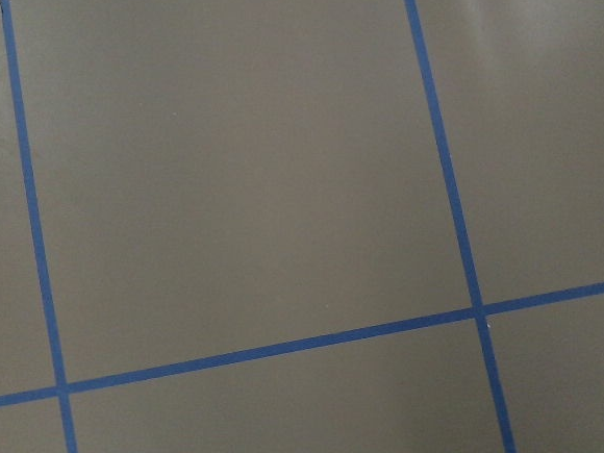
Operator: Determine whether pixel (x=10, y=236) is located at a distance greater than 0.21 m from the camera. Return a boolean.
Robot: true
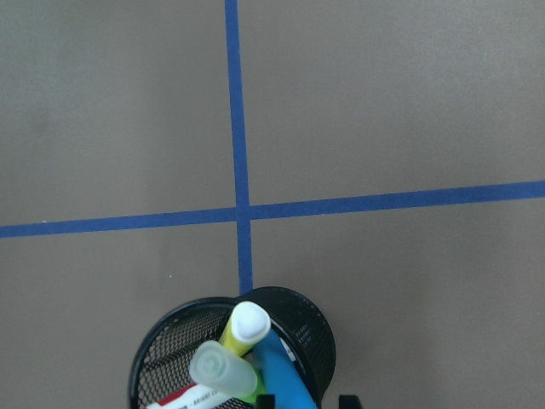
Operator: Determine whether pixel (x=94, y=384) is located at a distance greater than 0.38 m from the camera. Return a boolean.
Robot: false
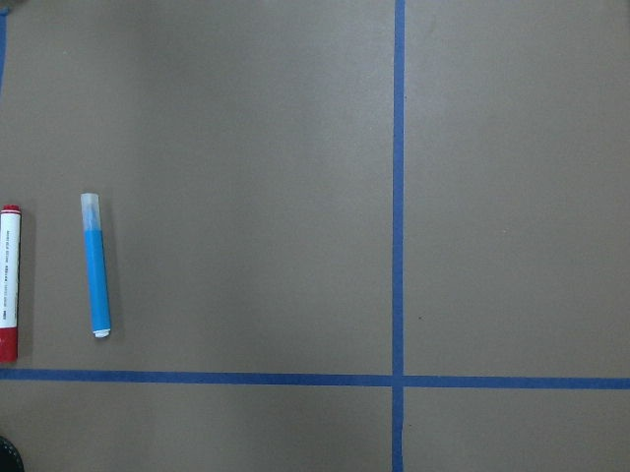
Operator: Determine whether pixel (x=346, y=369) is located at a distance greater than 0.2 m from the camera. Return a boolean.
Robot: true
